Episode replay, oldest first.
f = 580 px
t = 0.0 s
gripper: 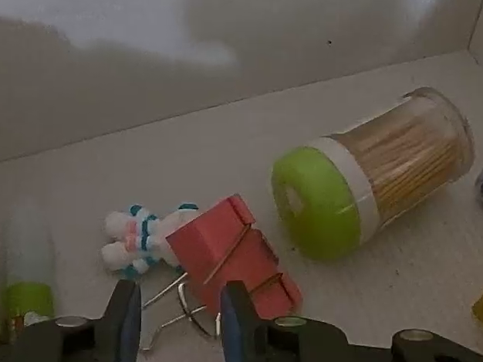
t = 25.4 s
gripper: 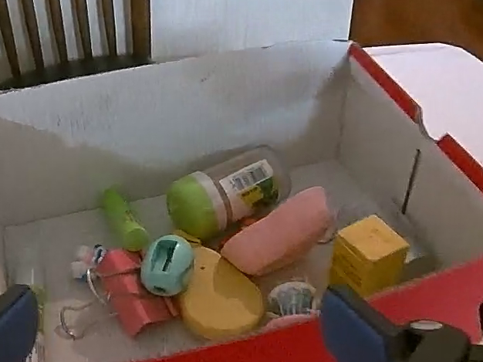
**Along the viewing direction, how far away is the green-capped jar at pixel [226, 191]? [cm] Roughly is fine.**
37 cm

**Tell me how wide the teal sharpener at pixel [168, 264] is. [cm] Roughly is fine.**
3 cm

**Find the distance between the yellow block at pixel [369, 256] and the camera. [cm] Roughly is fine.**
29 cm

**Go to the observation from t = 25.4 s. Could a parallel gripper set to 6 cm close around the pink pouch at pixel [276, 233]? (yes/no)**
yes

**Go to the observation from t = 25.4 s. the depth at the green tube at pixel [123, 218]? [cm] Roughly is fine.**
37 cm

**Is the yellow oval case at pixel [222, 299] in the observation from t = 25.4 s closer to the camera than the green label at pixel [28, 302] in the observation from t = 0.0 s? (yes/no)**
no

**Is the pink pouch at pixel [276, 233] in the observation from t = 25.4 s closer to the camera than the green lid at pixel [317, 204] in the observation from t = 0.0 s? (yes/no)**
no

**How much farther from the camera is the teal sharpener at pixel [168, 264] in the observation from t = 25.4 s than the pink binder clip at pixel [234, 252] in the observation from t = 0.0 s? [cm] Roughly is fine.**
12 cm

